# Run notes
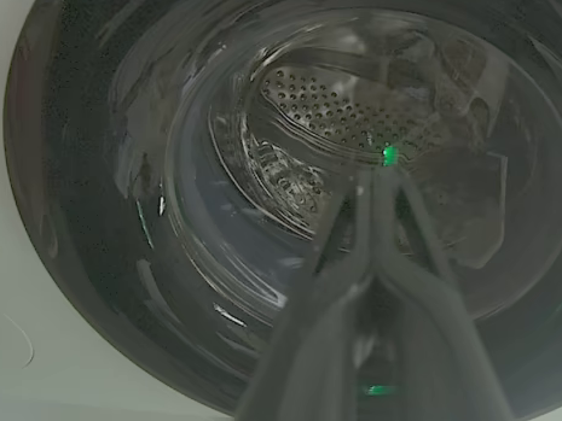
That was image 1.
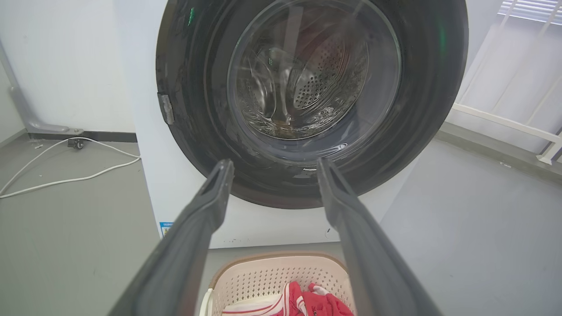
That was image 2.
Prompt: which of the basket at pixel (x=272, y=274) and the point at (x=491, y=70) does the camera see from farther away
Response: It's the point at (x=491, y=70).

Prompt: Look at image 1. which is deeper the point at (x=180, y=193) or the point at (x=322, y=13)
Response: The point at (x=180, y=193), it's more distant.

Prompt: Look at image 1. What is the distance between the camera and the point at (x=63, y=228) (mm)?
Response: I'd estimate 483 mm.

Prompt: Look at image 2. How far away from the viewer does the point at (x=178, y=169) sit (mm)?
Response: That's 435 mm.

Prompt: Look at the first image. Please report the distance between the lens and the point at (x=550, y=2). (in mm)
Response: Somewhere near 312 mm.

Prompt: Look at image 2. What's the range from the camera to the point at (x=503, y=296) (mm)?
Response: Somewhere near 608 mm.

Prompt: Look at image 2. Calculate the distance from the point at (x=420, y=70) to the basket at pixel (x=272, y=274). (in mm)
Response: Roughly 529 mm in a straight line.

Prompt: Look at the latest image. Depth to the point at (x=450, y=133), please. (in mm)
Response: 1610 mm, roughly.

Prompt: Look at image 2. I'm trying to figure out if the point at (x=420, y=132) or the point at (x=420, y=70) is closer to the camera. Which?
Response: Should be the point at (x=420, y=70).

